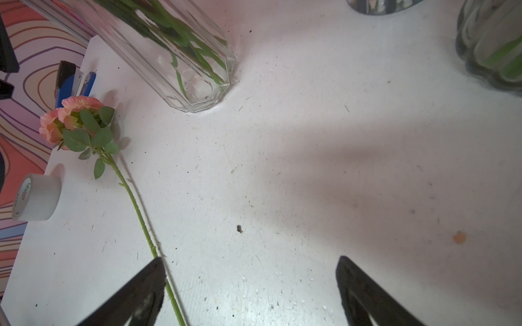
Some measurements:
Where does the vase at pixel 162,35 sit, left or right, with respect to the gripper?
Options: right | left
left
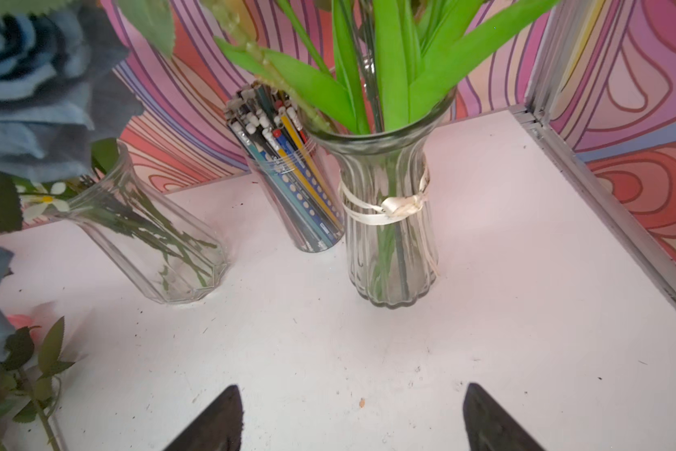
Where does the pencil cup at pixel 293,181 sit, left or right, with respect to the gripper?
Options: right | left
left
